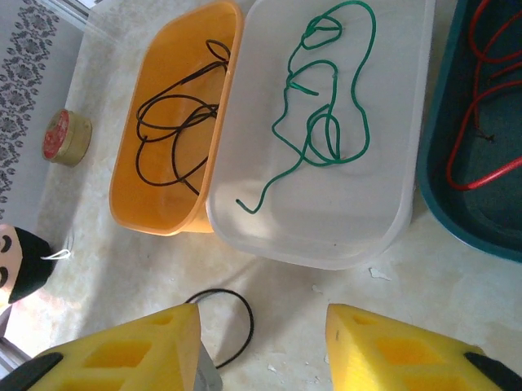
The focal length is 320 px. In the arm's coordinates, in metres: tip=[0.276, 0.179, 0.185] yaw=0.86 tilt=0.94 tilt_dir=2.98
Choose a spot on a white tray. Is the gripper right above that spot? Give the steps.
White tray: at (408, 204)
Where the gripper would land: (402, 306)
Error right in the image: about 0.025 m
Error up in the image: about 0.057 m
Image right, in the arm's axes = (cos(yaw), sin(yaw)) = (cos(0.86), sin(0.86)) = (0.652, 0.758)
Image up, in the arm's axes = (-sin(yaw), cos(yaw)) = (-0.758, 0.652)
Move = error right * image right + error up * image up = 0.025 * (0.652, 0.758) + 0.057 * (-0.758, 0.652) = (-0.027, 0.056) m
Target = tip + move = (0.276, 0.179) + (-0.027, 0.056) = (0.249, 0.235) m
Distance to move = sqrt((-0.027)^2 + 0.056^2) = 0.062 m
Lined up (within 0.02 m)? 0.062 >= 0.02, so no
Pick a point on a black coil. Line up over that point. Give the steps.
Black coil: at (163, 138)
Where the gripper would land: (402, 306)
Error right in the image: about -0.256 m
Error up in the image: about 0.203 m
Image right, in the arm's axes = (cos(yaw), sin(yaw)) = (cos(0.86), sin(0.86)) = (0.652, 0.758)
Image up, in the arm's axes = (-sin(yaw), cos(yaw)) = (-0.758, 0.652)
Move = error right * image right + error up * image up = -0.256 * (0.652, 0.758) + 0.203 * (-0.758, 0.652) = (-0.321, -0.062) m
Target = tip + move = (0.276, 0.179) + (-0.321, -0.062) = (-0.045, 0.117) m
Distance to move = sqrt((-0.321)^2 + (-0.062)^2) = 0.327 m
Lined up before the move (within 0.02 m)? 0.327 >= 0.02, so no
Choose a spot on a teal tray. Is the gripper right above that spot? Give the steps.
Teal tray: at (432, 187)
Where the gripper would land: (402, 306)
Error right in the image: about 0.038 m
Error up in the image: about 0.065 m
Image right, in the arm's axes = (cos(yaw), sin(yaw)) = (cos(0.86), sin(0.86)) = (0.652, 0.758)
Image up, in the arm's axes = (-sin(yaw), cos(yaw)) = (-0.758, 0.652)
Move = error right * image right + error up * image up = 0.038 * (0.652, 0.758) + 0.065 * (-0.758, 0.652) = (-0.024, 0.071) m
Target = tip + move = (0.276, 0.179) + (-0.024, 0.071) = (0.252, 0.250) m
Distance to move = sqrt((-0.024)^2 + 0.071^2) = 0.075 m
Lined up (within 0.02 m)? 0.075 >= 0.02, so no
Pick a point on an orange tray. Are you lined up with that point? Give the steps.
Orange tray: at (122, 195)
Where the gripper would land: (402, 306)
Error right in the image: about -0.275 m
Error up in the image: about 0.121 m
Image right, in the arm's axes = (cos(yaw), sin(yaw)) = (cos(0.86), sin(0.86)) = (0.652, 0.758)
Image up, in the arm's axes = (-sin(yaw), cos(yaw)) = (-0.758, 0.652)
Move = error right * image right + error up * image up = -0.275 * (0.652, 0.758) + 0.121 * (-0.758, 0.652) = (-0.271, -0.130) m
Target = tip + move = (0.276, 0.179) + (-0.271, -0.130) = (0.005, 0.049) m
Distance to move = sqrt((-0.271)^2 + (-0.130)^2) = 0.301 m
Lined up (within 0.02 m)? 0.301 >= 0.02, so no
